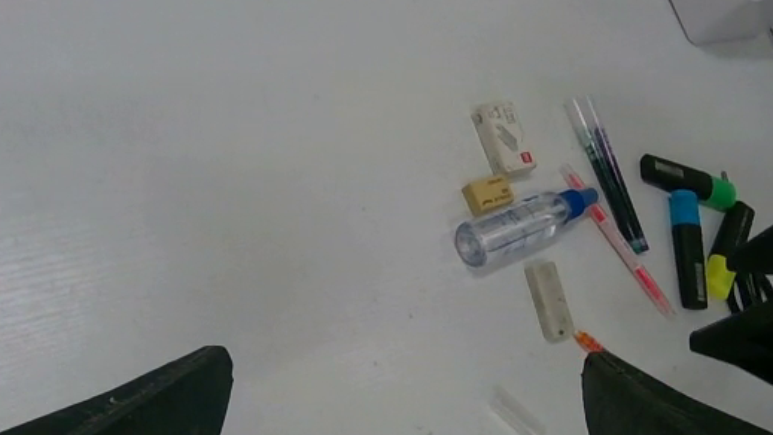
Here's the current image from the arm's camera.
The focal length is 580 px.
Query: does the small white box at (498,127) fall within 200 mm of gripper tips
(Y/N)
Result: N
